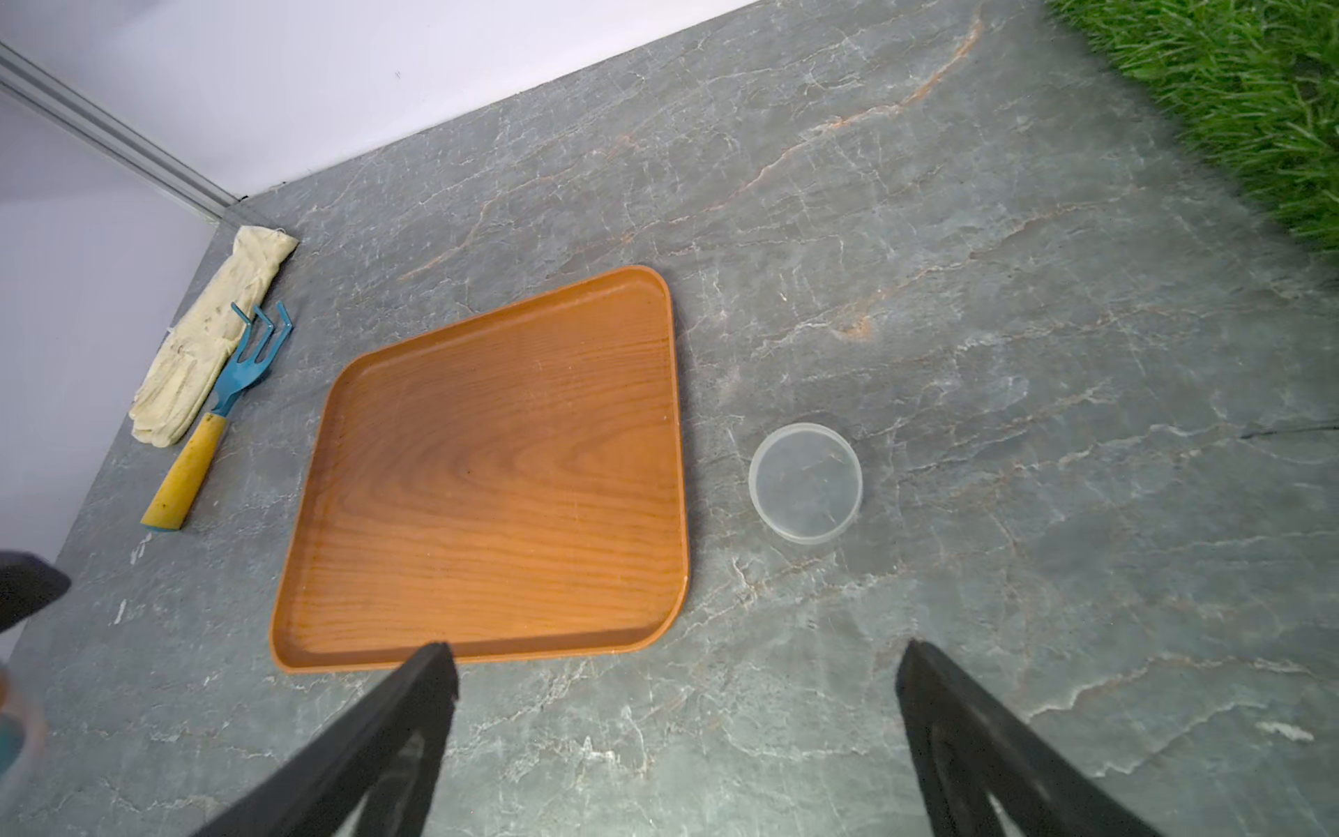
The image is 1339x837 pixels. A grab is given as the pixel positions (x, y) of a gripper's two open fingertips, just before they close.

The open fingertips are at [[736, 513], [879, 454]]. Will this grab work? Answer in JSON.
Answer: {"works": true}

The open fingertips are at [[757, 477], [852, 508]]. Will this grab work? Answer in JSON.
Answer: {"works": false, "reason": "too_narrow"}

